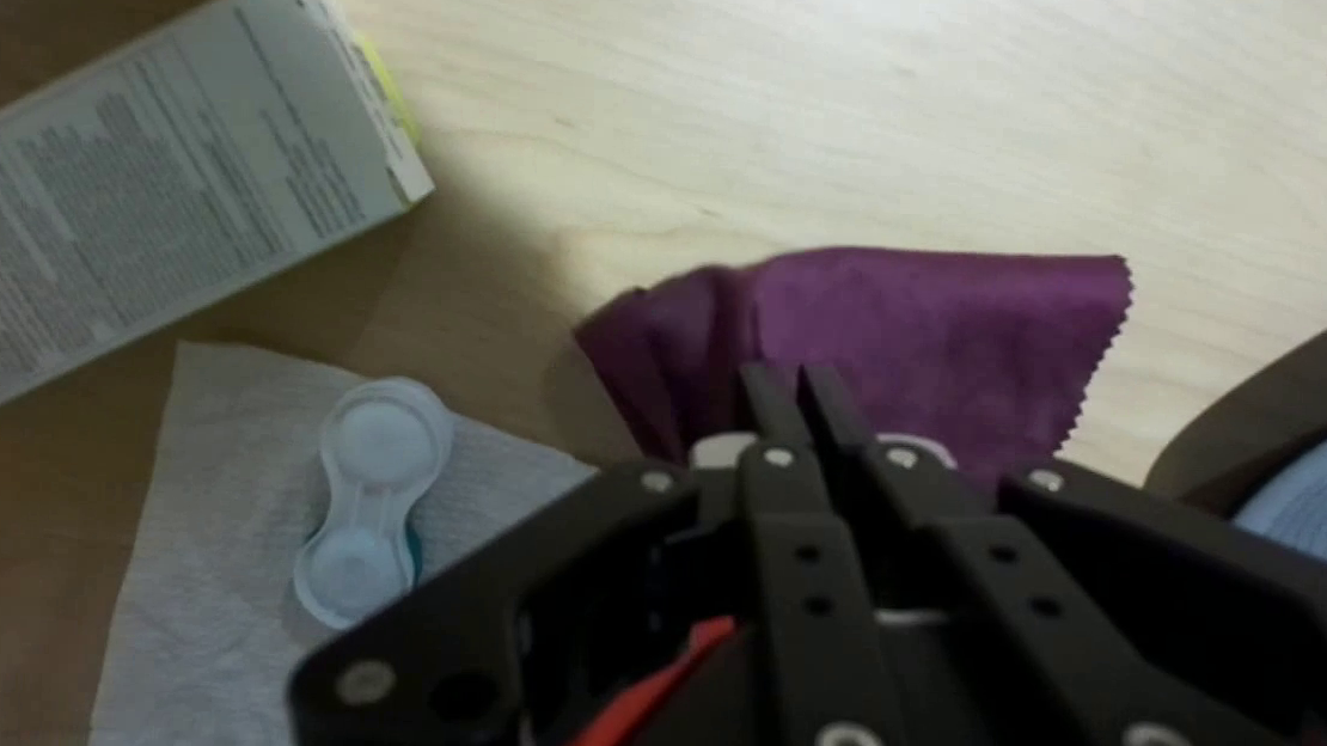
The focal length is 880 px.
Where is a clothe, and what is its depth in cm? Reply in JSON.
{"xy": [931, 328], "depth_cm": 20.4}
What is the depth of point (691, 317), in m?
0.20
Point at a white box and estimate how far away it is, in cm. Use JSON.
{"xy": [144, 183], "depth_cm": 17.6}
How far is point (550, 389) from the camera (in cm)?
22.6
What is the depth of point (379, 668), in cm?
8.7
